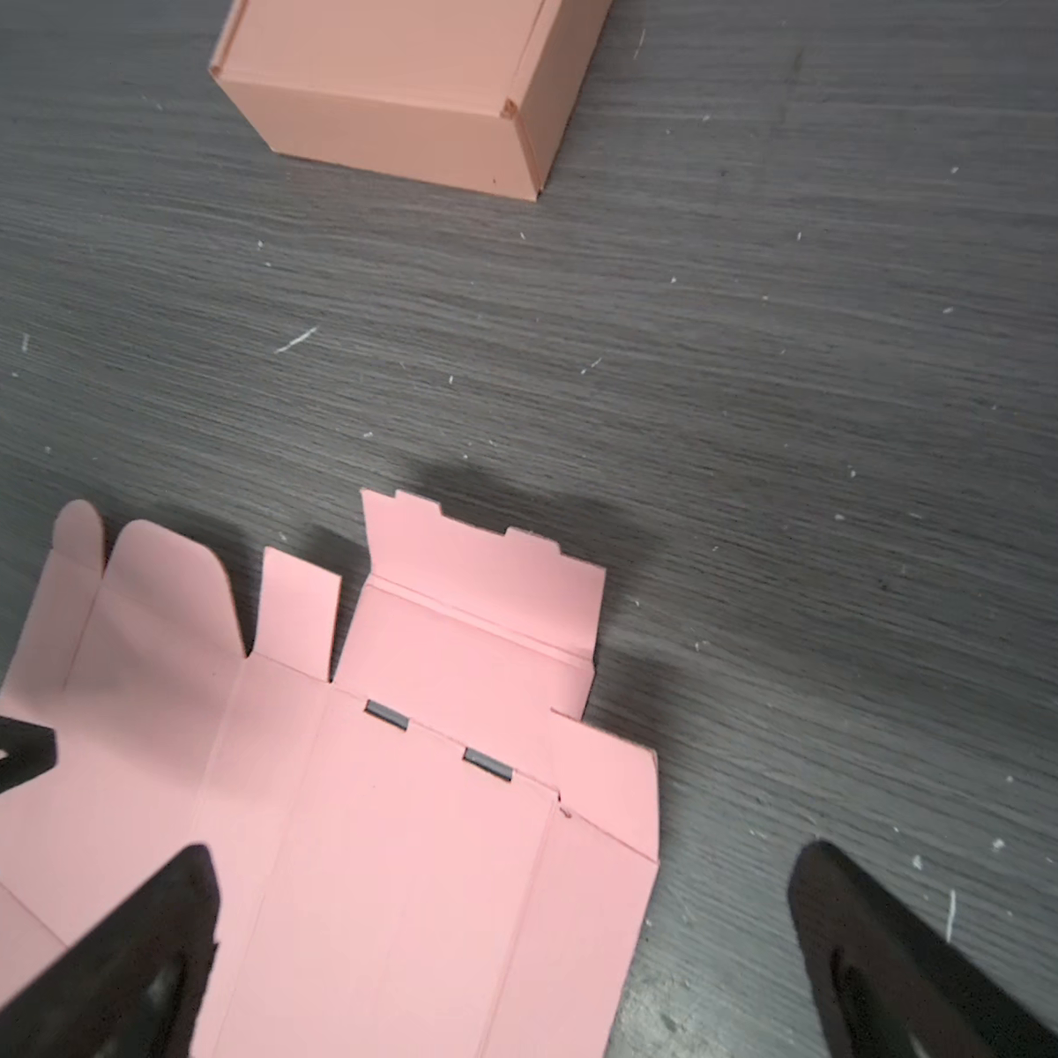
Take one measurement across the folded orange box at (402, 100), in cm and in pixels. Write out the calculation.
True size ≈ 15.4 cm
Edge pixels: (232, 100), (577, 100)
Size in the image = 577 - 232 = 345 px
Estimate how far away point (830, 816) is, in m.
0.182
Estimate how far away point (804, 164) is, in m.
0.214
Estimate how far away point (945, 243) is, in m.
0.196
